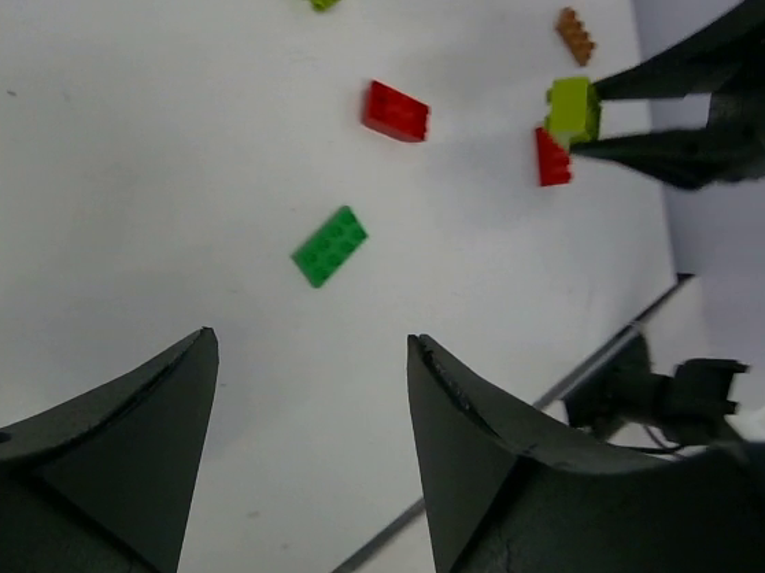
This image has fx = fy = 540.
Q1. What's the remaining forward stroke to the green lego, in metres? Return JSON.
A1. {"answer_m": 0.199}

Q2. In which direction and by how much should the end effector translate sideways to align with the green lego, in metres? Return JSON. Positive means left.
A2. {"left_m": -0.003}

